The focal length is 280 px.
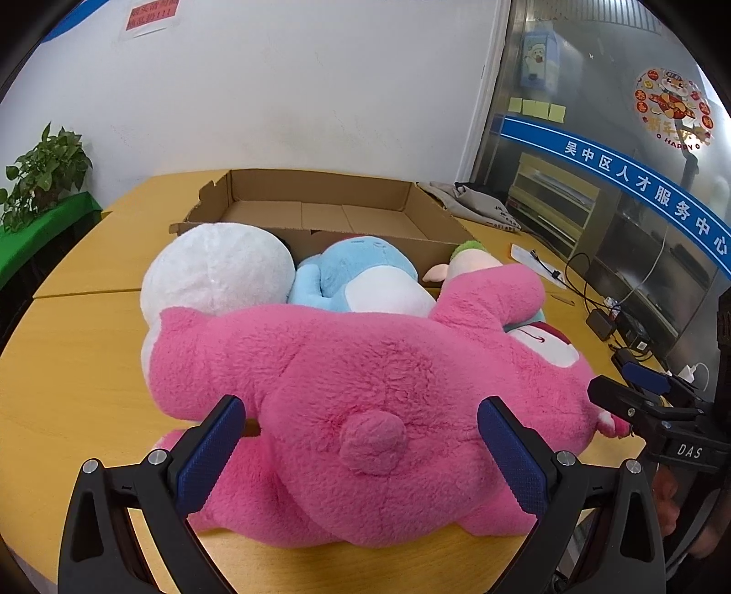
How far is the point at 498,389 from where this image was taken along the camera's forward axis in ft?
0.47

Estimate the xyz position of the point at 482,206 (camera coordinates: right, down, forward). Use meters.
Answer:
(0.410, -0.365, 0.838)

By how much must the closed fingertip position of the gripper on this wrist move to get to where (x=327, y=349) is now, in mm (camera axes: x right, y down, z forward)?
(-16, -18, 1)

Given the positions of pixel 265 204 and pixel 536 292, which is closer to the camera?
pixel 536 292

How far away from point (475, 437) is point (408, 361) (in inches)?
2.07

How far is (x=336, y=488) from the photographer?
0.353 feet

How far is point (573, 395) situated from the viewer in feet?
0.48

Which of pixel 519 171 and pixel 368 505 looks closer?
pixel 368 505

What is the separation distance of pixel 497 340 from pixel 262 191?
58.1 centimetres

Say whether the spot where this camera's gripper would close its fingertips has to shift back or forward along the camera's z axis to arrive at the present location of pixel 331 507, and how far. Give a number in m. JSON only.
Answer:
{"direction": "back", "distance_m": 0.025}

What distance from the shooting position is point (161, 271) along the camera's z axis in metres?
0.19

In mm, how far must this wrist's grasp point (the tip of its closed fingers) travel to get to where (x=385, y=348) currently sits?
22

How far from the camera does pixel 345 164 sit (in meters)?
0.98

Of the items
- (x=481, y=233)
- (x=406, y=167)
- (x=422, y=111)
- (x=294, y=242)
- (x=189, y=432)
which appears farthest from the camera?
(x=406, y=167)

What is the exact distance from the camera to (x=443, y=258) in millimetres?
396

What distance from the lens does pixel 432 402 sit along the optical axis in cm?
12.3

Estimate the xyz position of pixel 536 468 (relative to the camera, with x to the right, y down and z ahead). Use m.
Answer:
(0.050, 0.044, 0.060)

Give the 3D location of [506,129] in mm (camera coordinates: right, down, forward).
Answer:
(634, -807, 899)

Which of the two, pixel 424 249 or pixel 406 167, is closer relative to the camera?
pixel 424 249

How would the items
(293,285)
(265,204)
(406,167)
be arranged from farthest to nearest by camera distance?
(406,167), (265,204), (293,285)

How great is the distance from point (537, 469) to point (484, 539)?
0.19 meters

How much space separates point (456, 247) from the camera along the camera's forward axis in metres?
0.39

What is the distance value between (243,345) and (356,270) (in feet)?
0.51

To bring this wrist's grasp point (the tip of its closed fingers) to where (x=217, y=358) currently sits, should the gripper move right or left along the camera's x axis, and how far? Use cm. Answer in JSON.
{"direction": "left", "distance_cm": 7.6}

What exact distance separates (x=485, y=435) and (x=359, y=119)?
109.2 centimetres

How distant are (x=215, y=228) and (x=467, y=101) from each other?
1.20m

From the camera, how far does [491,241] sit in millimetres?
708
